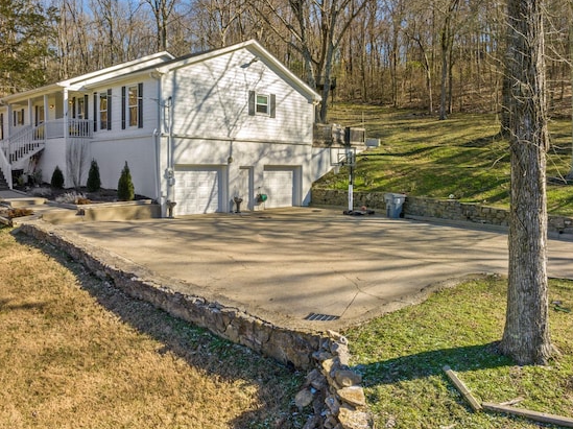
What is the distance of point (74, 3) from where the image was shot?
3879 cm

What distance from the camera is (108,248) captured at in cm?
1015

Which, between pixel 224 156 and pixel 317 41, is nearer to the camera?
pixel 224 156

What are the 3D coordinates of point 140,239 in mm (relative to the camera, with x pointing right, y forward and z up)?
(-3584, 11464, -614)

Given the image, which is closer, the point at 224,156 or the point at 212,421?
the point at 212,421

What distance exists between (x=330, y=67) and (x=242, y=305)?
1901 cm

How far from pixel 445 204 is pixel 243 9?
59.8 feet

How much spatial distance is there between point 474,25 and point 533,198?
375cm

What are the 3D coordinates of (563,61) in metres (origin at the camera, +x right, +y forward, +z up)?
(2.66, 4.36, 1.48)

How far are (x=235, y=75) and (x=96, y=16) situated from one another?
28.8 meters

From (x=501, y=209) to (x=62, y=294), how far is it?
11785mm

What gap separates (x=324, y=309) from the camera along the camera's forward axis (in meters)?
6.17

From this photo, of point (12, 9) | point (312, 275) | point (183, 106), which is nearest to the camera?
point (312, 275)

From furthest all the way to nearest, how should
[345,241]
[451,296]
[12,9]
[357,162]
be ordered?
[12,9], [357,162], [345,241], [451,296]

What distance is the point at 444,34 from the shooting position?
88.3 ft

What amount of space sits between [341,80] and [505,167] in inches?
1170

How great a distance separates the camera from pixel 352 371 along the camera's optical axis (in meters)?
4.18

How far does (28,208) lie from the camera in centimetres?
1461

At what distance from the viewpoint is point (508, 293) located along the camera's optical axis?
443cm

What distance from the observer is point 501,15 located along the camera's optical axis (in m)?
4.26

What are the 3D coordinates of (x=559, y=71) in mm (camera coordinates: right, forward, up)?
(11264, 18637, 5890)

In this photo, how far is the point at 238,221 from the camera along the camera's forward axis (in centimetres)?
1509

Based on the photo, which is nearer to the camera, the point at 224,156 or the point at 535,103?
the point at 535,103
